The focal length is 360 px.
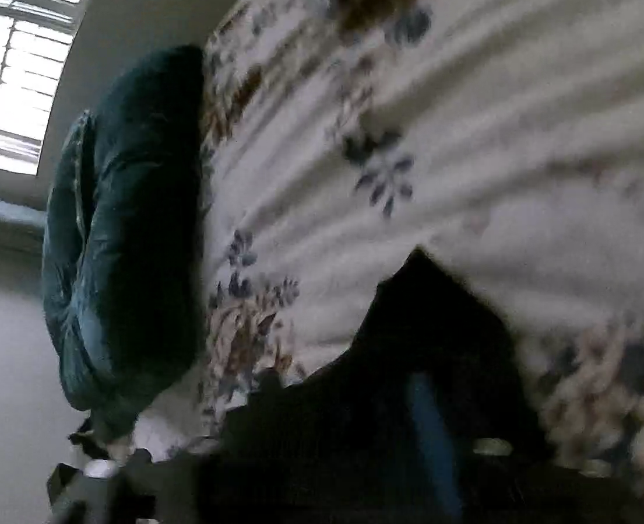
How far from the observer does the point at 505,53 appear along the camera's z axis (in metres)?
0.21

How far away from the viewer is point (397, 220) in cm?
26.3

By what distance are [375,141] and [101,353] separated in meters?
0.44

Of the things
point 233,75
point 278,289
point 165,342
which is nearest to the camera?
point 278,289

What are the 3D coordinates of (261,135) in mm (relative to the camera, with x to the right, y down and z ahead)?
(-79, -164, 441)

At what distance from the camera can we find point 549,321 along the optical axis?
6.51 inches

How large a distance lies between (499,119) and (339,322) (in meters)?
0.20

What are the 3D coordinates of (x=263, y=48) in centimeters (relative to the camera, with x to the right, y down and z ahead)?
(-10.4, -36.2, 52.2)

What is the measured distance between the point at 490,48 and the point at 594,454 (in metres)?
0.28

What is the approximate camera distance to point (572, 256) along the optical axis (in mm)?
160

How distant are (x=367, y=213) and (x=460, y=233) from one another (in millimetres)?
88

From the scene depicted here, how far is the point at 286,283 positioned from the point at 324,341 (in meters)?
0.08

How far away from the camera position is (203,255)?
0.51 m

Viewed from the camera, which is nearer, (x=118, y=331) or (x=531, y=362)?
(x=531, y=362)

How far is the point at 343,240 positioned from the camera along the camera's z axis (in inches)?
11.92

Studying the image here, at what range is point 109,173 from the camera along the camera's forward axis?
1.790 ft

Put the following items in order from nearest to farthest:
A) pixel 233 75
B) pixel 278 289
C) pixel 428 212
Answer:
pixel 428 212, pixel 278 289, pixel 233 75

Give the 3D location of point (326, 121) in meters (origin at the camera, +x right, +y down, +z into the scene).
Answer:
(0.003, -0.143, 0.344)

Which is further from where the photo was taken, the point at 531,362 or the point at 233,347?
the point at 233,347

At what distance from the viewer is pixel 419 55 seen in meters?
0.27

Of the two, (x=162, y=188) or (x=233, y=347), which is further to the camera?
(x=162, y=188)

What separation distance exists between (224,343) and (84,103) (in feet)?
4.79

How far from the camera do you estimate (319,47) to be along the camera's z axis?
0.39 meters
